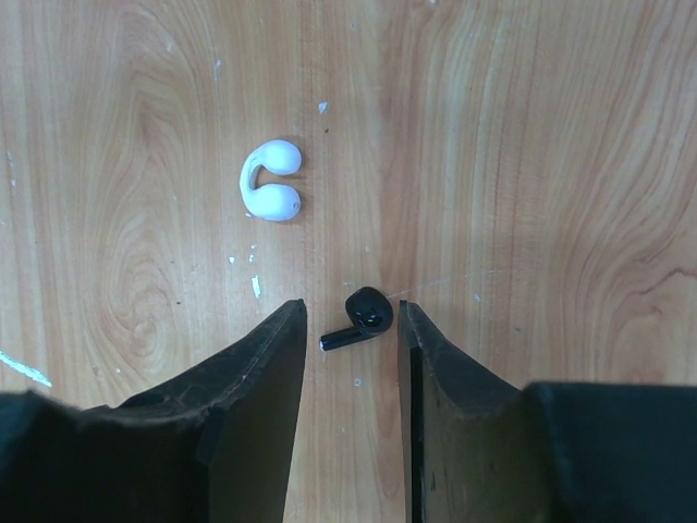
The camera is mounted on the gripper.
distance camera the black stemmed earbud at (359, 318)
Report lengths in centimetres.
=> 17.1
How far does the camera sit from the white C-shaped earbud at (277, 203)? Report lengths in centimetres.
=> 16.0
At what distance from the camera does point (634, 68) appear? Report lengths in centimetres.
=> 15.4
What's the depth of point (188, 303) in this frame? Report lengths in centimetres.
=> 18.3
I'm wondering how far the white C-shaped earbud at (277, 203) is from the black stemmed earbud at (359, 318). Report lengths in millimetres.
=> 51
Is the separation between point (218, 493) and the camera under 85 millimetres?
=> yes
